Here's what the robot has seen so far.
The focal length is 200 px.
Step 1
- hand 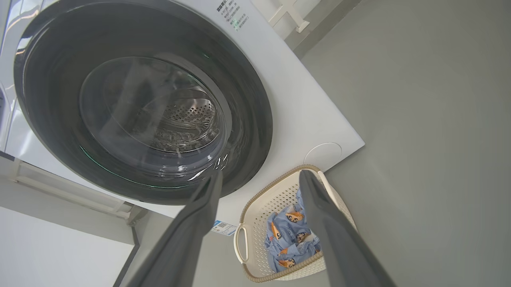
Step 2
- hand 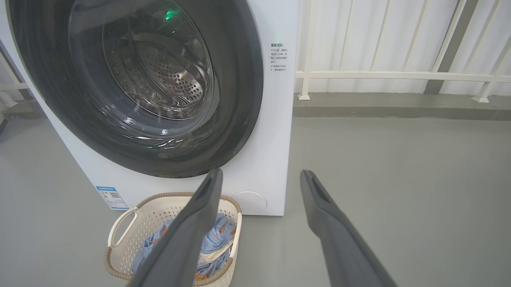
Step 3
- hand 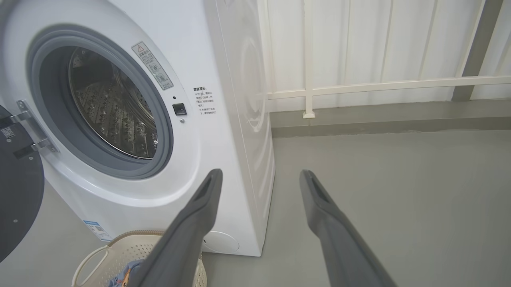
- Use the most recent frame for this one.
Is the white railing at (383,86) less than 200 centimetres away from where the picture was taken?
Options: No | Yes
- Yes
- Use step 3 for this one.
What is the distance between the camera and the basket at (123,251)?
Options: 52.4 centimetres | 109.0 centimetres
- 52.4 centimetres
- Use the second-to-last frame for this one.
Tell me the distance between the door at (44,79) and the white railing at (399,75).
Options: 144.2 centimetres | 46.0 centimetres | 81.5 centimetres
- 144.2 centimetres
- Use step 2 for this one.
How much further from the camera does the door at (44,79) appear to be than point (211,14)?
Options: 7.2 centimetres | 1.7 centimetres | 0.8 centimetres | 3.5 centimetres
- 7.2 centimetres
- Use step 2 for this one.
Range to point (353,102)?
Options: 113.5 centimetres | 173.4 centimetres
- 113.5 centimetres
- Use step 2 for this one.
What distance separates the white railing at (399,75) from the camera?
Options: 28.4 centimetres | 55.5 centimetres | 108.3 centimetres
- 108.3 centimetres
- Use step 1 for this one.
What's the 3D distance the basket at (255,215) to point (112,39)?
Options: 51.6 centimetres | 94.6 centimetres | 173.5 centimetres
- 51.6 centimetres
